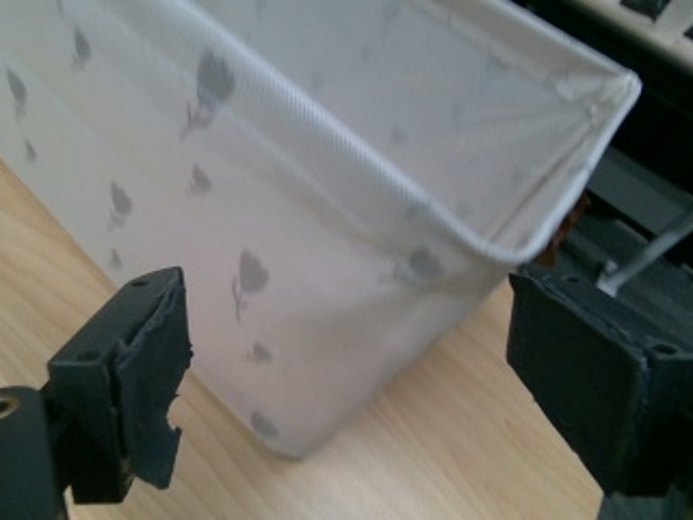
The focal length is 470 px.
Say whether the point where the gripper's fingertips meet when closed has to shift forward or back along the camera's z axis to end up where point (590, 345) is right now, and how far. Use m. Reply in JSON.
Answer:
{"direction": "back", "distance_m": 0.036}

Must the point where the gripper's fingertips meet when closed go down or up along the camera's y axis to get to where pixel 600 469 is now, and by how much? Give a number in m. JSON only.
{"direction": "down", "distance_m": 0.026}

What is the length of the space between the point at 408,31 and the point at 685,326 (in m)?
1.87

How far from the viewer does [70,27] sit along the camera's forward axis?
196 mm

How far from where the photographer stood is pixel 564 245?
6.044ft

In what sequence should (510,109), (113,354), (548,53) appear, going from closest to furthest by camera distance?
(113,354) → (548,53) → (510,109)

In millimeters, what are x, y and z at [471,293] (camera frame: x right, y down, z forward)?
(41, 11, 159)

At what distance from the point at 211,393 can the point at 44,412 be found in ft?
0.76

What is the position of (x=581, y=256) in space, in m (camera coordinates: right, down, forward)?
(0.878, -0.012, 1.832)

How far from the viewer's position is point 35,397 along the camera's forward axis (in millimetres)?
59

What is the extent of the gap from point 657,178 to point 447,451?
1.57m

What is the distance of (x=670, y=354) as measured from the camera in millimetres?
69

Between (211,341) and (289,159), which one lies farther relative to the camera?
(211,341)

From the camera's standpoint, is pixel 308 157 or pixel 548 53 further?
pixel 548 53

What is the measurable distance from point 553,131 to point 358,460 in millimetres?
279

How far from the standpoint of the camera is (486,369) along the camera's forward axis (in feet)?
1.22

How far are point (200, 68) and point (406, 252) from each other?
0.10 meters

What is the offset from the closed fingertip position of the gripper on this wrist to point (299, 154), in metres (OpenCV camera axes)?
(-0.016, -0.041, 0.043)

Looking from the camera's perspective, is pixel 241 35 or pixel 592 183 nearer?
pixel 241 35

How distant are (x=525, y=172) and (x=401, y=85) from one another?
131mm

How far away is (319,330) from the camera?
0.19 meters

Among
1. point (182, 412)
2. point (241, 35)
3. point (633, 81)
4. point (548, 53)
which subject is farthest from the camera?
point (241, 35)

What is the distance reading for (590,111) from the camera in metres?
0.35

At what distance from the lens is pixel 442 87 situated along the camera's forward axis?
1.327 ft

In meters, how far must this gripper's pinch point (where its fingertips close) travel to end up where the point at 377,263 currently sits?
0.05

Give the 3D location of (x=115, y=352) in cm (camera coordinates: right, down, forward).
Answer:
(-3.3, 1.3, 6.6)

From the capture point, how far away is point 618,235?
2032mm
